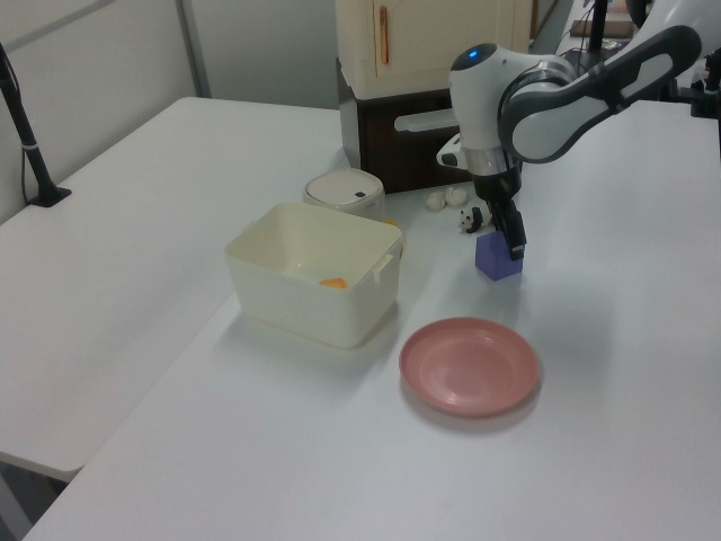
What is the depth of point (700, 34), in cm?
81.4
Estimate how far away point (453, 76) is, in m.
0.974
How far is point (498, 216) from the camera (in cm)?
111.3
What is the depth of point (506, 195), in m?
1.078
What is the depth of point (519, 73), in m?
0.960
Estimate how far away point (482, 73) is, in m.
0.952
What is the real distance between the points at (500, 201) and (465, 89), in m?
0.199
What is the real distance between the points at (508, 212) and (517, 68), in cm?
22.8
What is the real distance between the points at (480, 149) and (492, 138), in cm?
2.5
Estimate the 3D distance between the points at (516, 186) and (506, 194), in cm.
2.1
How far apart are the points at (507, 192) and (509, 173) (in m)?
0.032
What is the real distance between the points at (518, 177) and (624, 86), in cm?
25.9
